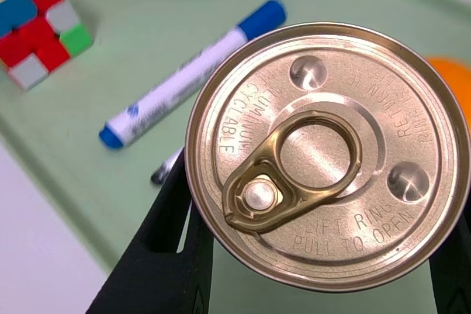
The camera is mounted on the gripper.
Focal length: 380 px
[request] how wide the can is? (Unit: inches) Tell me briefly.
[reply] 2.8 in wide.
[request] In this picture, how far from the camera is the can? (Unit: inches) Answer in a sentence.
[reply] I'd estimate 3.7 in.
